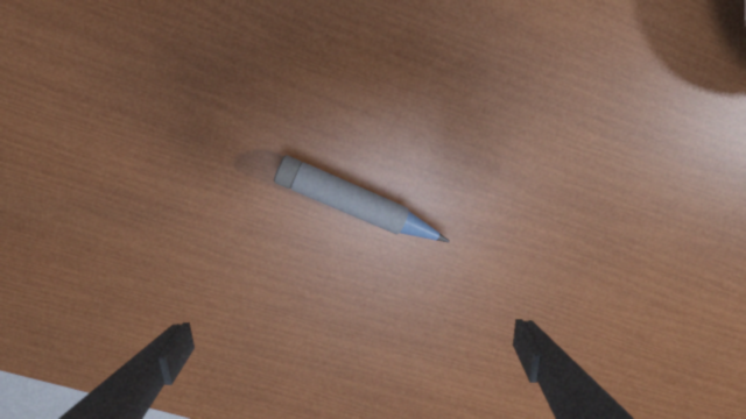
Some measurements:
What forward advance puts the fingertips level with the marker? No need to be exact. about 73 mm
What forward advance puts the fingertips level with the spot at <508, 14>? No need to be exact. about 86 mm
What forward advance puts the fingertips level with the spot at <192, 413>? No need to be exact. about 88 mm
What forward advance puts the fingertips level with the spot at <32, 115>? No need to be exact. about 85 mm
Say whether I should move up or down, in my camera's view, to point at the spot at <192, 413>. down
